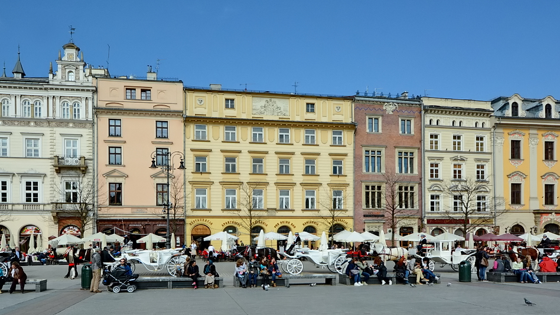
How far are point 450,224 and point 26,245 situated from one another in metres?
35.4

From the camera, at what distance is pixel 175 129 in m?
50.7

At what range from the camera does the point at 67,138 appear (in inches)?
1926

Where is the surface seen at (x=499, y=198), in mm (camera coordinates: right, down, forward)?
(20217, 3810, 55486)

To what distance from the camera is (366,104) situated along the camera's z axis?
54629mm

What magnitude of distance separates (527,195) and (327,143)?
64.7ft

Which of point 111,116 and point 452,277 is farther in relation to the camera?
point 111,116

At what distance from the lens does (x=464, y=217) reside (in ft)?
179

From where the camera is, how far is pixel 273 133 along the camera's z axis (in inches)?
2067

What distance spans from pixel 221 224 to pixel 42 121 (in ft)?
53.2

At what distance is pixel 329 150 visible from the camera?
5333 centimetres

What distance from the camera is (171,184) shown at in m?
50.2

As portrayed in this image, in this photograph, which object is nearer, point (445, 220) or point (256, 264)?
point (256, 264)

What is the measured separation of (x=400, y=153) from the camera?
54.7 metres

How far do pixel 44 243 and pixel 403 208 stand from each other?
29765 mm

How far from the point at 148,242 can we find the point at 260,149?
55.5 feet

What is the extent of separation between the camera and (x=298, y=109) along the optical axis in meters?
53.2

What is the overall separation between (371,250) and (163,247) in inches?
754

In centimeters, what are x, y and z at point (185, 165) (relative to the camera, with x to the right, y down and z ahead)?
(-769, 63, 5030)

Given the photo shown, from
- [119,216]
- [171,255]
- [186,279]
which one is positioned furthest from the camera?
[119,216]

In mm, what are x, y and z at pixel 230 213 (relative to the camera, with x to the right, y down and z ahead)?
(-4085, 4660, 50934)

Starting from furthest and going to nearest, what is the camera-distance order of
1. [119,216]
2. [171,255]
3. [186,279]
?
1. [119,216]
2. [171,255]
3. [186,279]
